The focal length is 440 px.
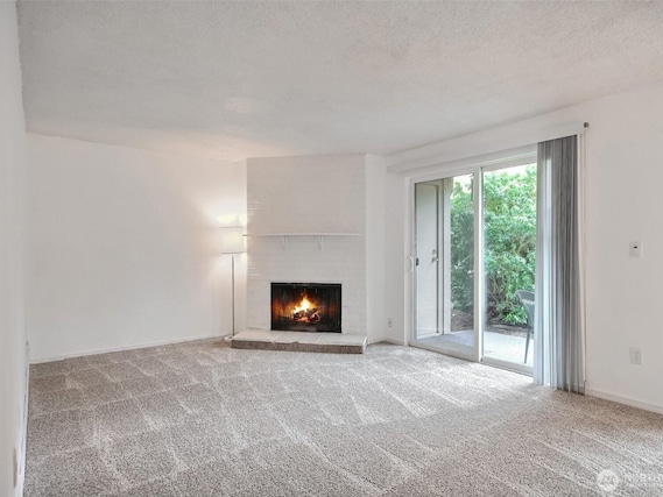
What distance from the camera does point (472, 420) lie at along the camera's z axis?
2.90 metres

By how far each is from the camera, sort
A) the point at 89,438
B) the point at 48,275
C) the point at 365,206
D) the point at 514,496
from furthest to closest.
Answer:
the point at 365,206
the point at 48,275
the point at 89,438
the point at 514,496

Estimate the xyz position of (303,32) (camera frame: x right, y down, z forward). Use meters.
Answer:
(-0.15, -1.14, 2.29)

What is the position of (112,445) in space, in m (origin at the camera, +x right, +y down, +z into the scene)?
(-1.28, 1.15, 2.54)

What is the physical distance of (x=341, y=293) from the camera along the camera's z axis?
530 centimetres

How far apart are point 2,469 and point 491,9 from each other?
8.64ft

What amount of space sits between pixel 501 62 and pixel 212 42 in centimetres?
172

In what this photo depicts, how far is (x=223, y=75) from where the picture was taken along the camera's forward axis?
2860mm

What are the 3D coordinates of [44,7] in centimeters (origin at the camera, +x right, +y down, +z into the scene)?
(-135, -114, 205)

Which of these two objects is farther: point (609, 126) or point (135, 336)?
point (135, 336)

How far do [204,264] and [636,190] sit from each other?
177 inches

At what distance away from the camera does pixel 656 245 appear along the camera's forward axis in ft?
10.1

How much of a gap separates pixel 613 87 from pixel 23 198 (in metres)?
4.66

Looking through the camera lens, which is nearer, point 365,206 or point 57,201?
point 57,201

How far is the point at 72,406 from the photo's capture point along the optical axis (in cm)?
315

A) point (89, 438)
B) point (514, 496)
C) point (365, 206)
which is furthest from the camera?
point (365, 206)

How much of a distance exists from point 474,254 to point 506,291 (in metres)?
0.47

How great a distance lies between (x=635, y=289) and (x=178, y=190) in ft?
15.3

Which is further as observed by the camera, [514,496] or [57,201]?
[57,201]

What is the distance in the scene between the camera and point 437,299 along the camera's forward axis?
4931 millimetres

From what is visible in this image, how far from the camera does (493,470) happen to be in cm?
225

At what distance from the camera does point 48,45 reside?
2.43 metres

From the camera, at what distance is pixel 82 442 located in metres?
2.57
